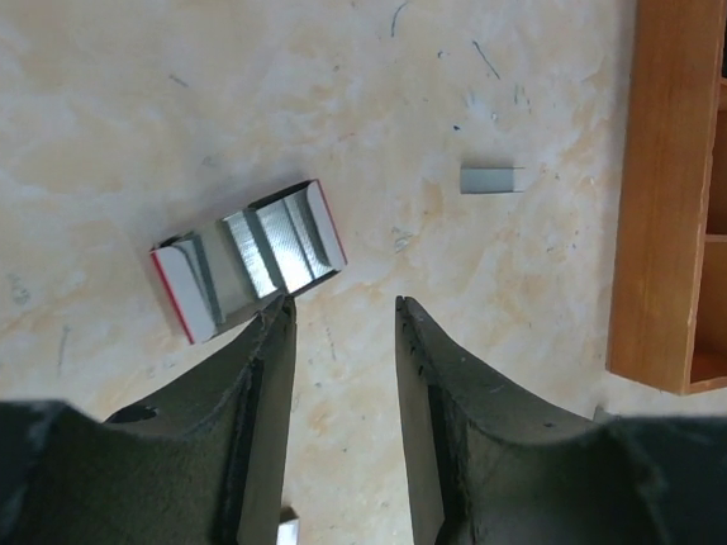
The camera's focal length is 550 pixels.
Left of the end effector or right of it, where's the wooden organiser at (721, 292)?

Should be right.

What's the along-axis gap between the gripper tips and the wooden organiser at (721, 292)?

12.3 cm in the pointing direction.

